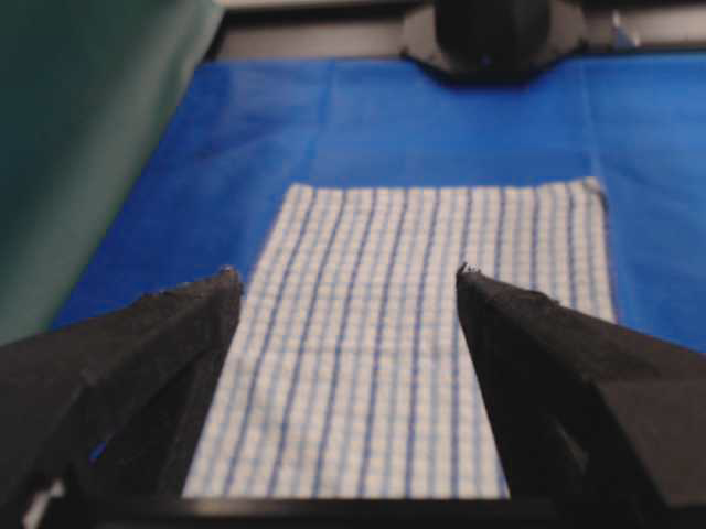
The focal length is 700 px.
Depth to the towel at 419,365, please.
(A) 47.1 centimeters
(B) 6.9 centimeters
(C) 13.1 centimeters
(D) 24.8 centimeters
A
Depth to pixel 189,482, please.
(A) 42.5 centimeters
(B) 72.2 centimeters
A
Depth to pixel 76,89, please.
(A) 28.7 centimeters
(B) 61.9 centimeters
B
